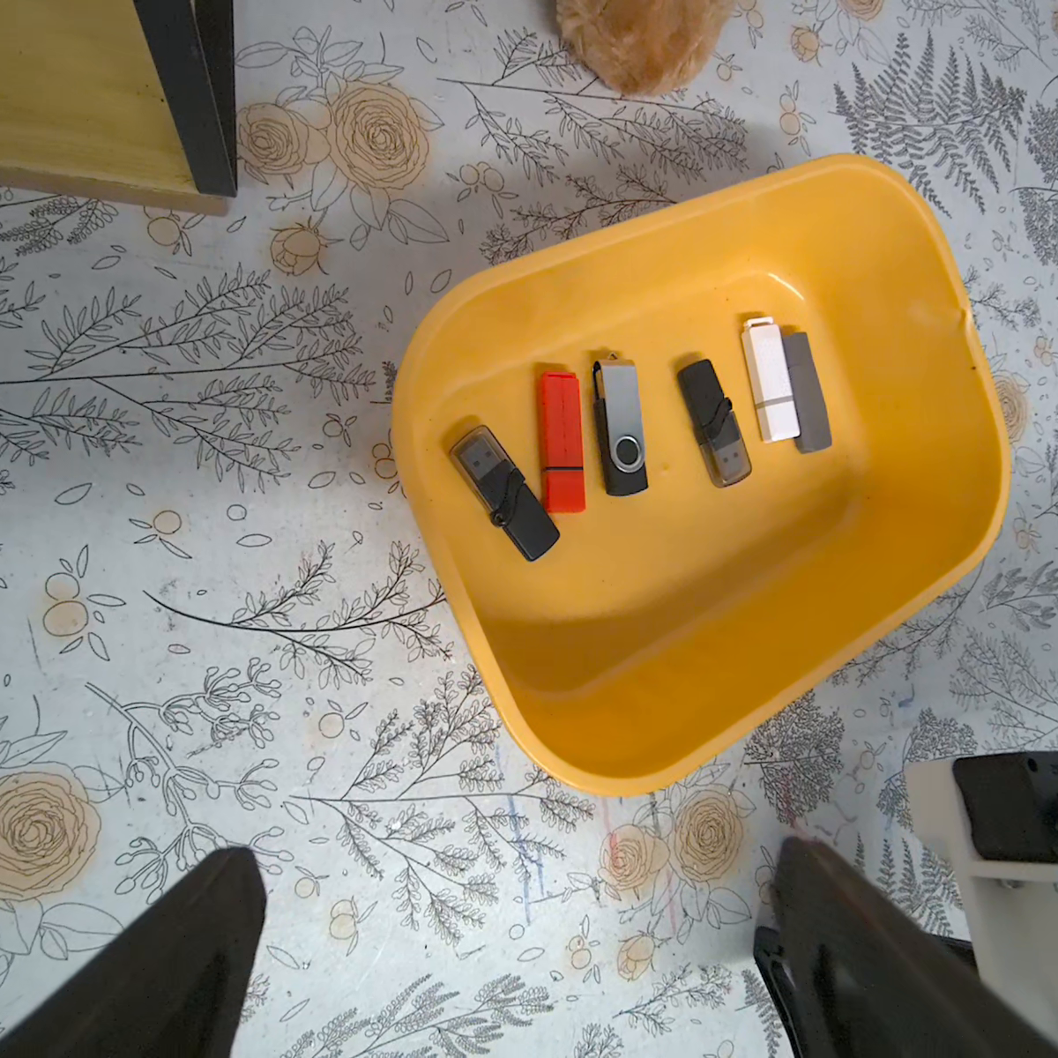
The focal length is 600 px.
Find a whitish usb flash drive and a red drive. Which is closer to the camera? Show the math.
Whitish usb flash drive: at (764, 346), depth ~ 28.3 cm
Red drive: at (559, 387), depth ~ 24.9 cm
Depths: 24.9 < 28.3
Closer: red drive
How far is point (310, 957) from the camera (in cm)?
21.9
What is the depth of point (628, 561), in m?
0.264
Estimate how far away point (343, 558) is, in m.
0.228
